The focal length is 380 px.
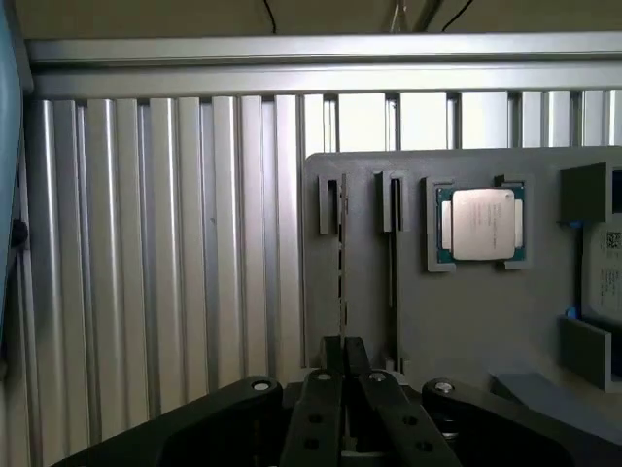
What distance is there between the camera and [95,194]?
9.73 inches

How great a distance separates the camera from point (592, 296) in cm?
22.8

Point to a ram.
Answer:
(343, 264)

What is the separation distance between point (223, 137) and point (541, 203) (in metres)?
0.207

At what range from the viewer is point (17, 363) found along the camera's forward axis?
0.820ft

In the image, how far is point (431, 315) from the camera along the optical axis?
24.2 cm

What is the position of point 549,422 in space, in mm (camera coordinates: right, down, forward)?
(52, 40, 82)

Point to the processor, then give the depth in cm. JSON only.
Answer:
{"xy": [482, 225], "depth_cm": 22.7}

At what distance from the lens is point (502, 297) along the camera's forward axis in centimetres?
24.2

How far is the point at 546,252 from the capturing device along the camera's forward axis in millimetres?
241

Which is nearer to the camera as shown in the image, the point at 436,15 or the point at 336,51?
the point at 336,51

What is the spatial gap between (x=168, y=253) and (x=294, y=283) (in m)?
0.084

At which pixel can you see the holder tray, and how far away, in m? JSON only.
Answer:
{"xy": [466, 321], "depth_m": 0.243}

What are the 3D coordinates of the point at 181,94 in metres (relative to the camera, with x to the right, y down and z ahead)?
(-0.083, -0.092, 0.244)

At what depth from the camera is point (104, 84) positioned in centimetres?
24.3

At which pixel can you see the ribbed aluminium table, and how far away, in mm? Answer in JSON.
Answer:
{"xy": [147, 252], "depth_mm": 249}

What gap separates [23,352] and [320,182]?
22.5 cm

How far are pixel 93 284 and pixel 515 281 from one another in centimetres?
27.3

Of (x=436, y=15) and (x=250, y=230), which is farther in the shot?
(x=436, y=15)

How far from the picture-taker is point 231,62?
246 millimetres
